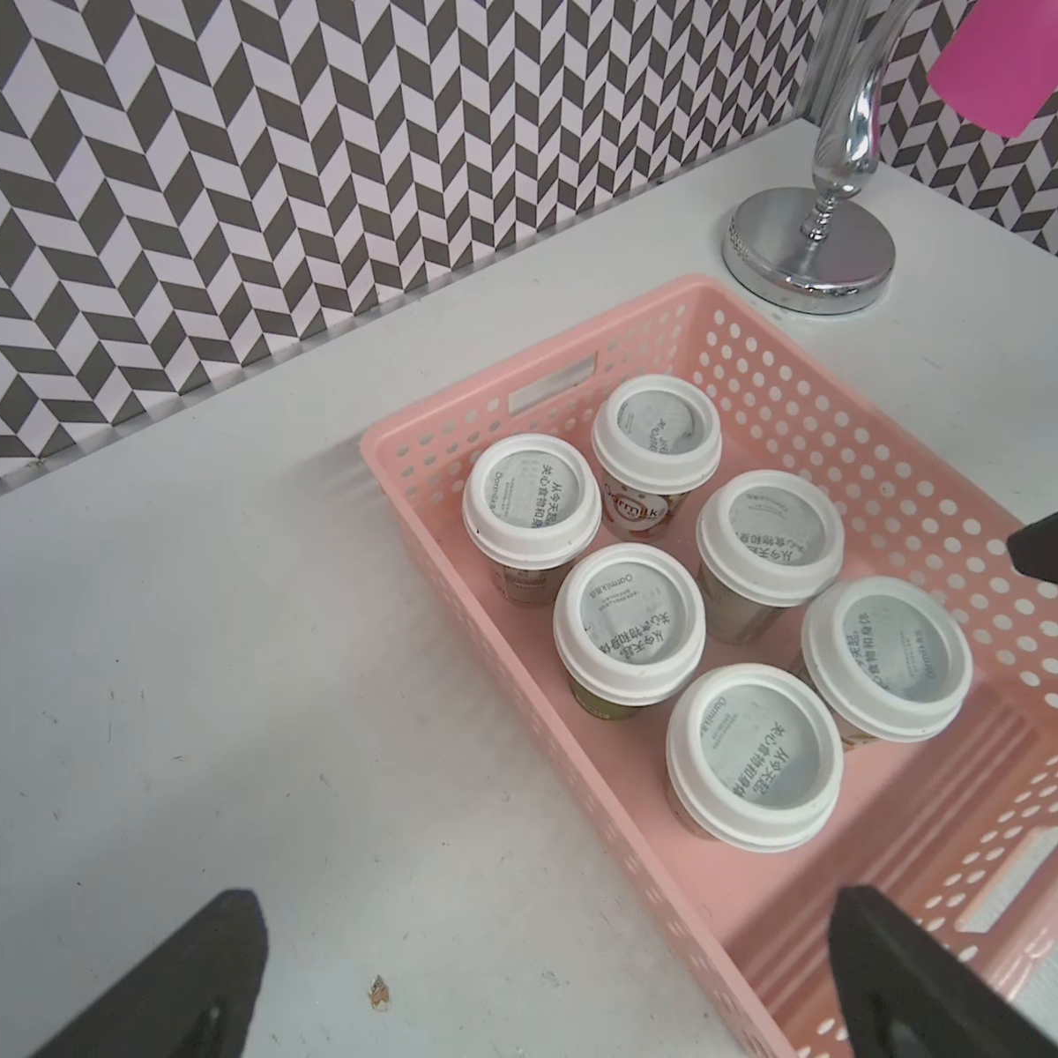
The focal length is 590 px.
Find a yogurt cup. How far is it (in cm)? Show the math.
Pixel: (628, 607)
Edge pixels: (558, 653), (701, 601)
Span in pixels = √((701 - 558)² + (653 - 601)²) = 152 px
Actual span ≈ 7.0 cm
Depth = focal length · actual span / span in pixels = 590 · 7.0 / 152 = 27.2 cm
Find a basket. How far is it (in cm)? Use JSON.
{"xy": [987, 821], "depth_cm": 29.4}
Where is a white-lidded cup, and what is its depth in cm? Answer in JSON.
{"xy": [769, 526], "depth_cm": 31.2}
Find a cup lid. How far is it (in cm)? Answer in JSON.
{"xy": [886, 651], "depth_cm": 27.7}
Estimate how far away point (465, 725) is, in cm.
32.2
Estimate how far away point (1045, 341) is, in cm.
49.7
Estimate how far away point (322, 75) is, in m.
0.38
